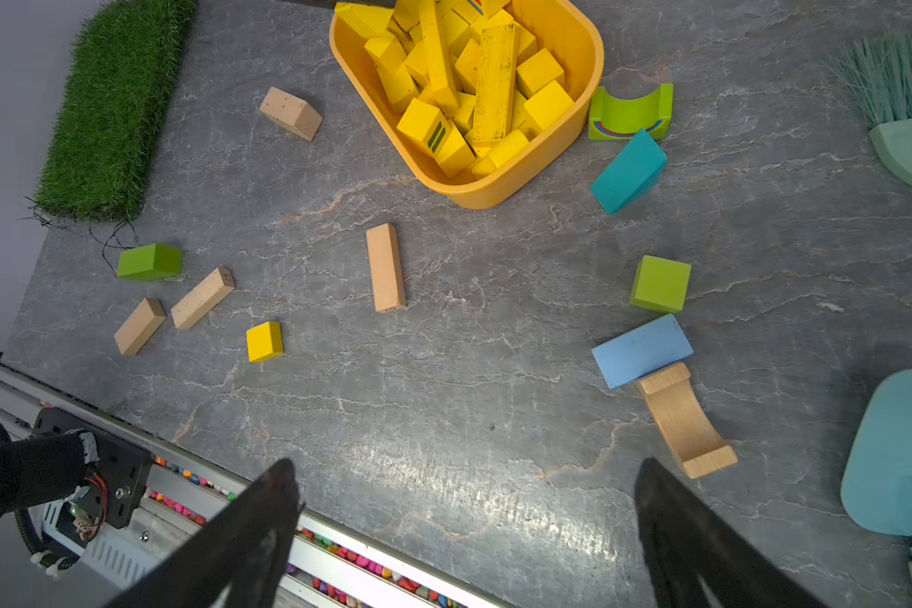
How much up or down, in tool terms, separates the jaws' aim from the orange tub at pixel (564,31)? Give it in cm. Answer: 12 up
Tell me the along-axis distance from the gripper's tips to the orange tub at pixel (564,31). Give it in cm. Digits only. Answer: 27
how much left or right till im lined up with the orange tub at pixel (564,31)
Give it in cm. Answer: 8 right
